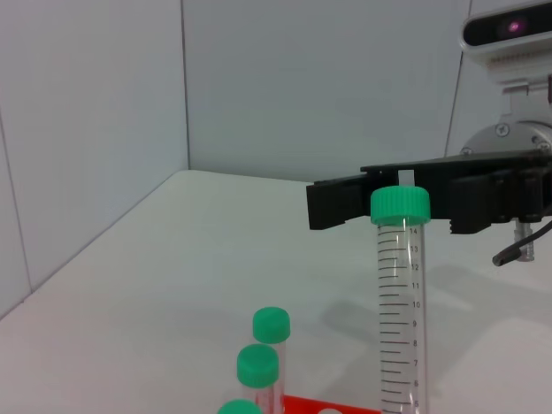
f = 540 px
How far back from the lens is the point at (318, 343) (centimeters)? It's roughly 46.7 cm from the lens.
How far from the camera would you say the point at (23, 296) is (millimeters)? I'd say 512 mm.
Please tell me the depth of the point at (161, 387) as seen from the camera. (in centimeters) Close to 41.3 cm.
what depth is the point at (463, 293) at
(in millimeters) Roughly 550 mm from the viewpoint.
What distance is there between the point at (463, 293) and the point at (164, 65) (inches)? My estimate is 19.2 in.
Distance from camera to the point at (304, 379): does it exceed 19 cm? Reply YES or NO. YES.
